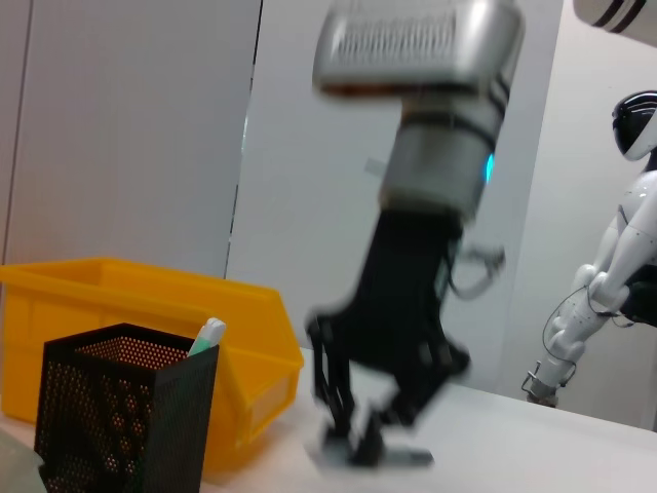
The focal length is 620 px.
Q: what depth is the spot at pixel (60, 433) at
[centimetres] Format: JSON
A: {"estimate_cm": 34.2}
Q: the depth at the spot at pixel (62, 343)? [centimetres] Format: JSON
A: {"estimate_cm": 35.1}
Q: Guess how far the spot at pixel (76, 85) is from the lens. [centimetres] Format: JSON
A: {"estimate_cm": 57.6}
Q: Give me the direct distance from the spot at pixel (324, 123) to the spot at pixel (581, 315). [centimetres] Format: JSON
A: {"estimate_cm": 124.4}
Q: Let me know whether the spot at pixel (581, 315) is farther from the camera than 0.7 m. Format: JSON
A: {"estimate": true}
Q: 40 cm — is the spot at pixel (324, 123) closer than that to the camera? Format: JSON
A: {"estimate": false}
